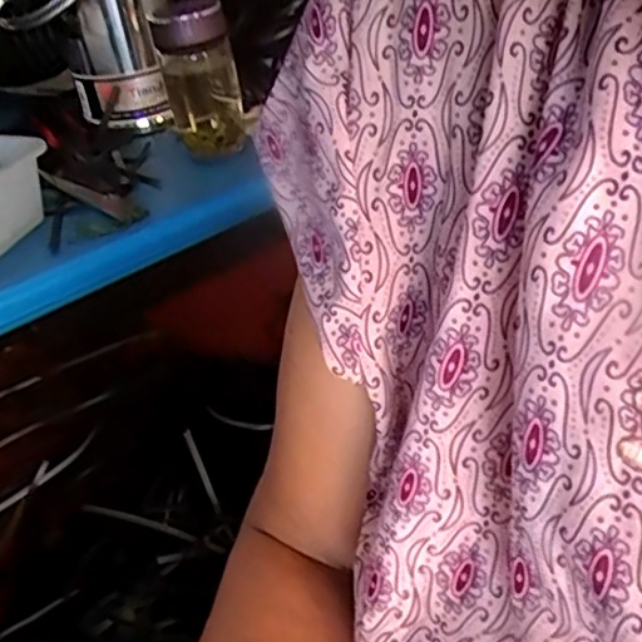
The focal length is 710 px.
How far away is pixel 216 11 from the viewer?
2.442ft

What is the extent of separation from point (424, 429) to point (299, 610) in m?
0.12

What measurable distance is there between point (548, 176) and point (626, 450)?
0.07 m

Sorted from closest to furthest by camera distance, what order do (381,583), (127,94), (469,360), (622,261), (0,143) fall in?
(622,261) < (469,360) < (381,583) < (0,143) < (127,94)

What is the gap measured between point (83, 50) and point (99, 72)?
3.3 cm

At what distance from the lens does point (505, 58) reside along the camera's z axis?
18.0 cm

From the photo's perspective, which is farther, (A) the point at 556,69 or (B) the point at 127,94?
(B) the point at 127,94

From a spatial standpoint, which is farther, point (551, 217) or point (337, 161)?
point (337, 161)

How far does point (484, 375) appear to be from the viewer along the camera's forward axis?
0.652ft

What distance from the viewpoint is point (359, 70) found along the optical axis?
0.688 ft

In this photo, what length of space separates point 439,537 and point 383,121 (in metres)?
0.13

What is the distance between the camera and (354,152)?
214 millimetres

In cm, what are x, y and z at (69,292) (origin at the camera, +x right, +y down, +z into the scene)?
(-23.2, -2.6, 65.4)

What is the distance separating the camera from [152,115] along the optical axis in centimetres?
90.3

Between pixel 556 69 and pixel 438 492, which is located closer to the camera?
pixel 556 69

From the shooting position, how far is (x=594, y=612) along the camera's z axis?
0.569 ft

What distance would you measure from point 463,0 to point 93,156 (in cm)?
73.0

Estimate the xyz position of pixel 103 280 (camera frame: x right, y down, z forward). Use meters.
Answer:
(-0.205, -0.038, 0.669)

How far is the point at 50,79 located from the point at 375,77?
1.06 metres

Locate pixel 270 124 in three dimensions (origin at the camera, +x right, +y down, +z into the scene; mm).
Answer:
(-18, -71, 256)

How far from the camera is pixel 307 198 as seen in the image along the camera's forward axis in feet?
0.80

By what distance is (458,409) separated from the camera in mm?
204

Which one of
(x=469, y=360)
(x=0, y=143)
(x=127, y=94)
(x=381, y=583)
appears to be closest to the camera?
(x=469, y=360)
